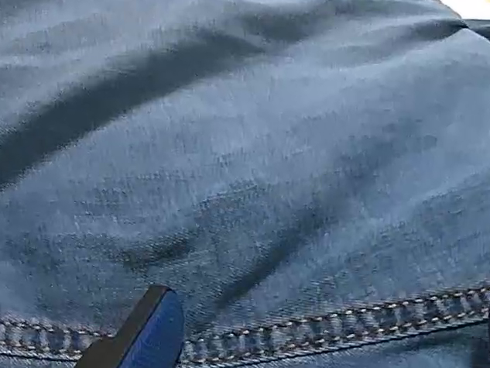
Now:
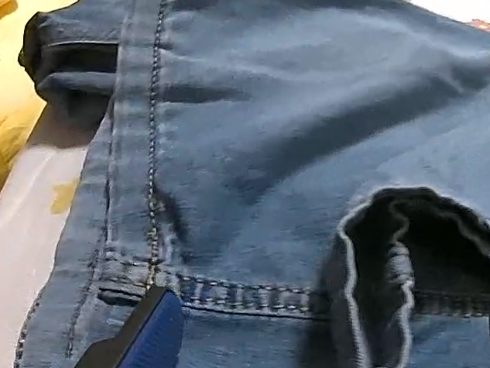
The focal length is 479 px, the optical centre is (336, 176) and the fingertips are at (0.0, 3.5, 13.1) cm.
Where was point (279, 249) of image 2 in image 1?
out of view
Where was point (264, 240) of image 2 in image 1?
out of view
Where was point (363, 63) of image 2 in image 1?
[129, 30]
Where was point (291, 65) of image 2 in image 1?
[45, 48]
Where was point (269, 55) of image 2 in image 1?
[24, 42]
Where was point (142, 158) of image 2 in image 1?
out of view
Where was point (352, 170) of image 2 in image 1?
[80, 164]
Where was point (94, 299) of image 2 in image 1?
out of view
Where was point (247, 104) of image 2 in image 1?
out of view
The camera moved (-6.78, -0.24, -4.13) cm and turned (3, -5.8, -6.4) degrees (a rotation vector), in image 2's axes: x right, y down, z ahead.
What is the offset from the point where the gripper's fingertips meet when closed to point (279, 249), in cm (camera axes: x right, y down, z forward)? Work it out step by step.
In image 1: out of view, so can't triangulate
Depth by eye ≈ 15.1 cm
Right of the camera = (x − centre x) × depth ÷ focal length = (279 − 336) × 15.1 ÷ 479 = -1.8 cm
Down from the camera = (y − centre y) × depth ÷ focal length = (249 − 176) × 15.1 ÷ 479 = 2.3 cm
From the fingertips = (right, down, depth) − fingertips = (-1.8, 2.3, 15.1) − (0.0, 3.5, 13.1) = (-1.8, -1.2, 2.0) cm
Would the fingertips close on that exact spot? no
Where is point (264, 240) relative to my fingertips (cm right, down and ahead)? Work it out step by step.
In image 1: out of view, so can't triangulate
Depth by eye ≈ 15.2 cm
Right of the camera = (x − centre x) × depth ÷ focal length = (264 − 336) × 15.2 ÷ 479 = -2.3 cm
Down from the camera = (y − centre y) × depth ÷ focal length = (240 − 176) × 15.2 ÷ 479 = 2.0 cm
From the fingertips = (right, down, depth) − fingertips = (-2.3, 2.0, 15.2) − (0.0, 3.5, 13.1) = (-2.3, -1.5, 2.1) cm
Would the fingertips close on that exact spot? no
